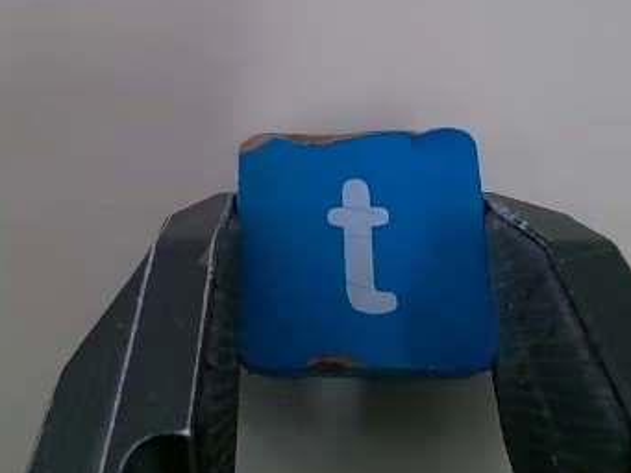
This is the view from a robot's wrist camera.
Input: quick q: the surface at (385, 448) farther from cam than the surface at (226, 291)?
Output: yes
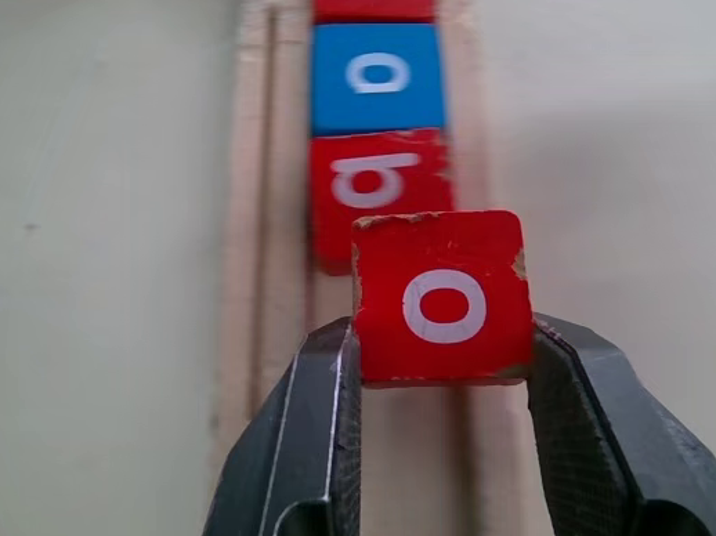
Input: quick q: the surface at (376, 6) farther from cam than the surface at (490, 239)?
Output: yes
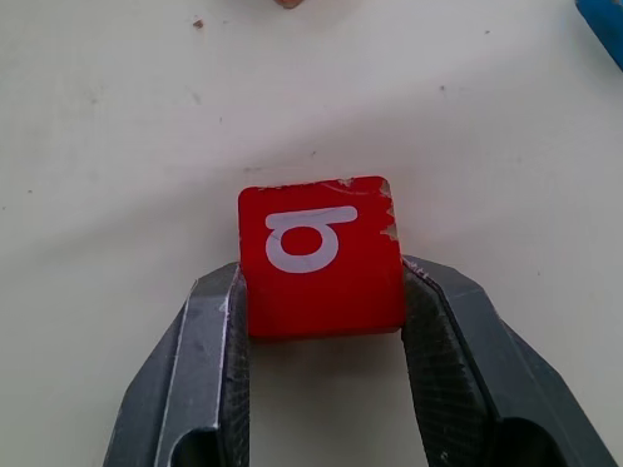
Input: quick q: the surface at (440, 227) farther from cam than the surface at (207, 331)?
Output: yes
